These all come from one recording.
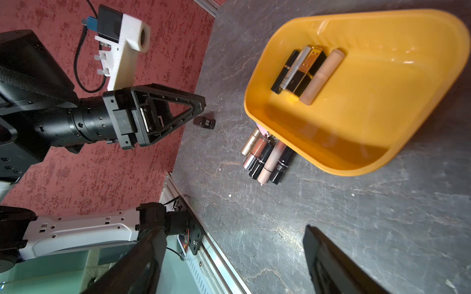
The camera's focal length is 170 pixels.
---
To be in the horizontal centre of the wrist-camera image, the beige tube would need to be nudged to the left.
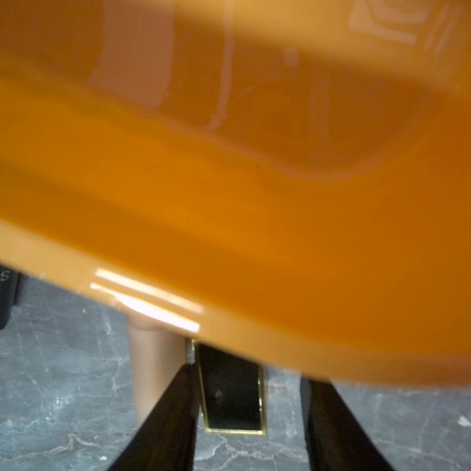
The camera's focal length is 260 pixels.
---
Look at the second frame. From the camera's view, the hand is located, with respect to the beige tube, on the right.
